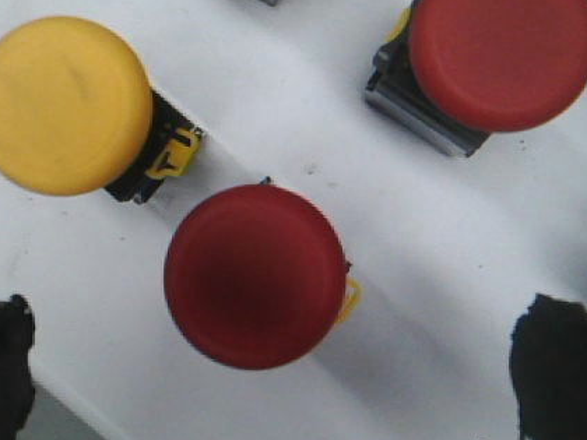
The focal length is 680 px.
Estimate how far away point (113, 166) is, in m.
0.146
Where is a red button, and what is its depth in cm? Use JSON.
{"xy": [503, 35], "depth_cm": 14.0}
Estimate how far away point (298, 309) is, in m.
0.140
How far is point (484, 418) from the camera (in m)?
0.212
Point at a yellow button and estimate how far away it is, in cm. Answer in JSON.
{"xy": [62, 105], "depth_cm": 14.4}
